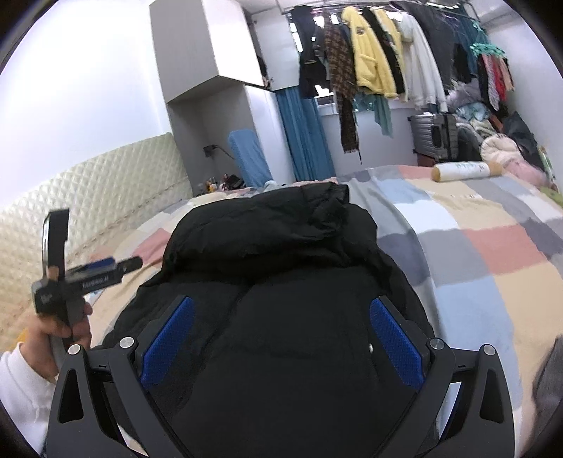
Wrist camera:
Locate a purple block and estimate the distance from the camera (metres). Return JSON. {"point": null, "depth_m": null}
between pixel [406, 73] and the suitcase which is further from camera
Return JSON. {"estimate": "suitcase"}
